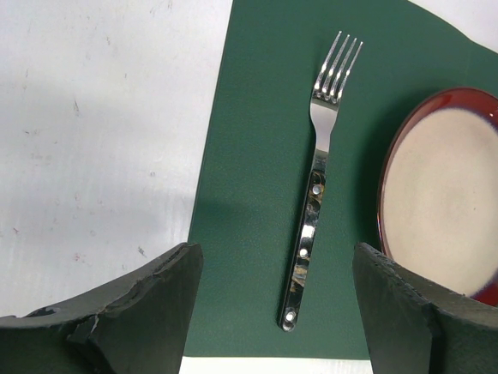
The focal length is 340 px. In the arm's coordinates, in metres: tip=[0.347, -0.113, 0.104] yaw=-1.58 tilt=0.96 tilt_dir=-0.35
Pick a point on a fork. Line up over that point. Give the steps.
Fork: at (327, 89)
Where the gripper would land: (222, 237)
Error right in the picture: about 0.076 m
Error up in the picture: about 0.108 m
Picture right, in the arm's axes = (cos(yaw), sin(yaw)) = (cos(-1.58), sin(-1.58)) = (-0.009, -1.000)
Picture up, in the arm's axes = (-sin(yaw), cos(yaw)) = (1.000, -0.009)
Move = error right * picture right + error up * picture up = 0.076 * (-0.009, -1.000) + 0.108 * (1.000, -0.009) = (0.107, -0.077) m
Goal = tip + move = (0.347, -0.113) + (0.107, -0.077) = (0.454, -0.190) m
Length of the move = sqrt(0.107^2 + (-0.077)^2) = 0.132 m
Lined up already (within 0.02 m)? 0.132 >= 0.02, so no
